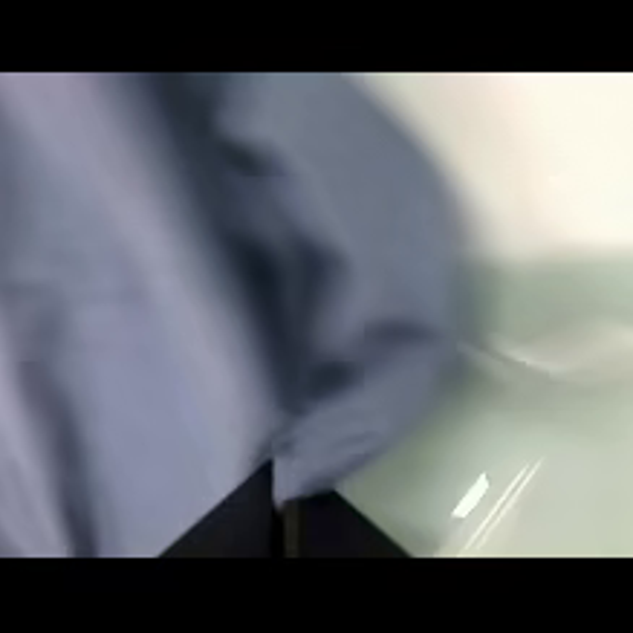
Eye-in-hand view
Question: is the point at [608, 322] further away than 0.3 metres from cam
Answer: nope

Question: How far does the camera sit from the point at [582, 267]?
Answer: roughly 0.138 metres

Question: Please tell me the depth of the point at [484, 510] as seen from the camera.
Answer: roughly 0.179 metres

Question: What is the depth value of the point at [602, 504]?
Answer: roughly 0.157 metres

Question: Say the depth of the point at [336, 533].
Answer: roughly 0.141 metres

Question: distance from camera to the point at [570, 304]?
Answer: roughly 0.143 metres

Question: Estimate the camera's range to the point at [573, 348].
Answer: roughly 0.146 metres

